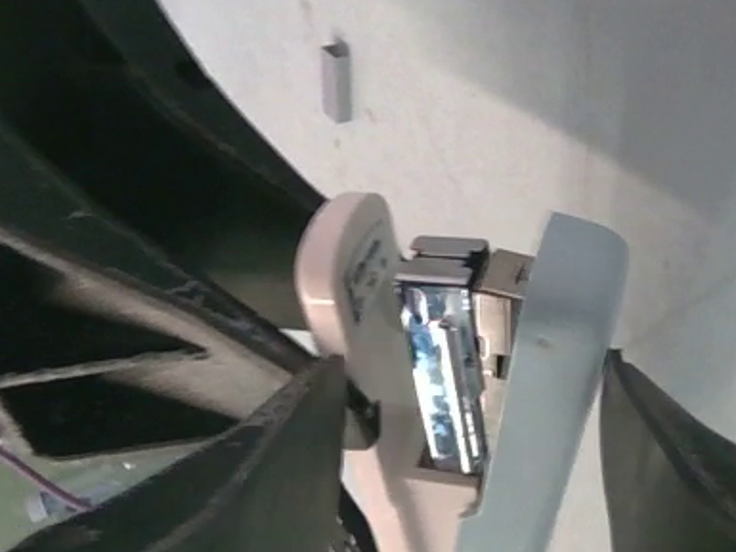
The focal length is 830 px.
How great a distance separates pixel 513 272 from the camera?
0.147m

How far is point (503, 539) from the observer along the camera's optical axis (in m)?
0.172

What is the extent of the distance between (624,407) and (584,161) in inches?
3.88

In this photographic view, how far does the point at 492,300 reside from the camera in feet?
0.475

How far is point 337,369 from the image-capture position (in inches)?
5.44

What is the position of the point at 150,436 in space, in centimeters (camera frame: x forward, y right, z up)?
(18.4, -4.6, -3.4)

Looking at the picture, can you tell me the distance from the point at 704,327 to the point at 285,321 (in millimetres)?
95

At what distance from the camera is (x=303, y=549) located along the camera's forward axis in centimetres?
10.6

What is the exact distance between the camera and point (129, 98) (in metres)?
0.184

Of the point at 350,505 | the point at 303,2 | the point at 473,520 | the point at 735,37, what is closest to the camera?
the point at 735,37

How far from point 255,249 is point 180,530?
4.54 inches

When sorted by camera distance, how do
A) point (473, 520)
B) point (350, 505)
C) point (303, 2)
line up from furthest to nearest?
point (350, 505) → point (303, 2) → point (473, 520)

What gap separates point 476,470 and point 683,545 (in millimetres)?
93

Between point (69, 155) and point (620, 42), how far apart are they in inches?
4.76

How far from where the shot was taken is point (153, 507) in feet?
0.278

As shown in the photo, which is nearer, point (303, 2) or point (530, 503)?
point (530, 503)

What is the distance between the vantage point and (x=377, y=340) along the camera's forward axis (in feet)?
0.516

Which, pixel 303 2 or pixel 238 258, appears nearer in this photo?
pixel 238 258

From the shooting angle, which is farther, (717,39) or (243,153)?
(243,153)

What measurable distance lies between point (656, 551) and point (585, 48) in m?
0.128

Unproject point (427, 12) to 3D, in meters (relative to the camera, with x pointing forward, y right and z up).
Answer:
(0.246, 0.018, 0.079)

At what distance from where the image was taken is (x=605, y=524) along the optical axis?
23.7cm

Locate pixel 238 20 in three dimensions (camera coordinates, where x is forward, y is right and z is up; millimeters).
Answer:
(401, -60, 121)
